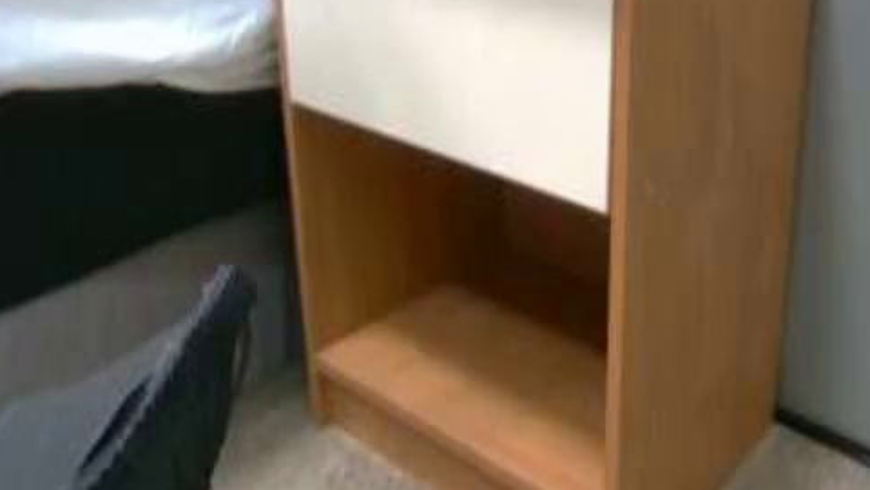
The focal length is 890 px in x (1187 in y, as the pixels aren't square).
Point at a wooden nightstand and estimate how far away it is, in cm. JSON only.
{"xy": [541, 58], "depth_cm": 61.2}
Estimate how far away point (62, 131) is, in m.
0.730
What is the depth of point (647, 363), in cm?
68.9
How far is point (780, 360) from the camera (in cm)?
91.7
